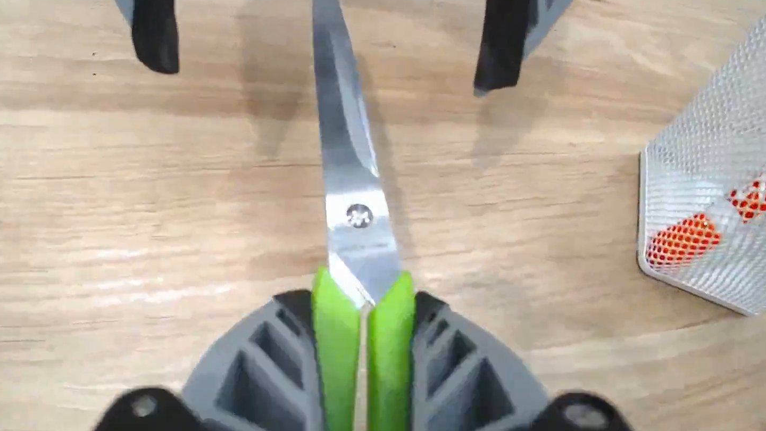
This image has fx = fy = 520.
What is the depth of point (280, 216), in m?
0.19
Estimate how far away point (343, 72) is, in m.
0.15
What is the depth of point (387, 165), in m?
0.21
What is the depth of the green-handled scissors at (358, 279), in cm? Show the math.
True span ≈ 2.2 cm
Edges: (316, 279), (411, 279)
Span in pixels = 411 - 316 = 95 px
Distance = focal length · true span / span in pixels = 520 · 2.2 / 95 = 12.0 cm
